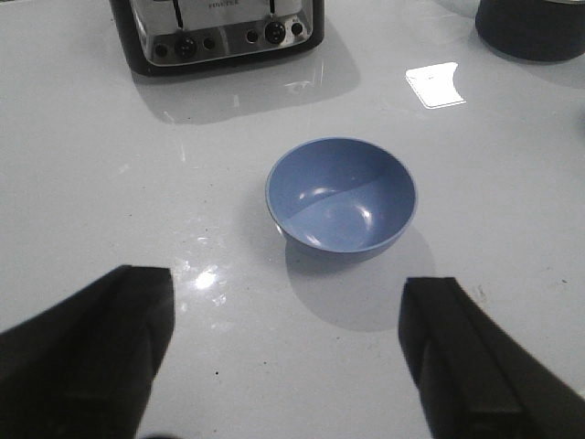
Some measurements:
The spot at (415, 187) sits 39.2 centimetres from the camera.
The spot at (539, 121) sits 52.3 centimetres from the camera.
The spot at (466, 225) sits 43.2 centimetres from the camera.
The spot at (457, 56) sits 61.0 centimetres from the camera.
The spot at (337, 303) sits 38.6 centimetres from the camera.
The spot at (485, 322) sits 9.0 centimetres from the camera.
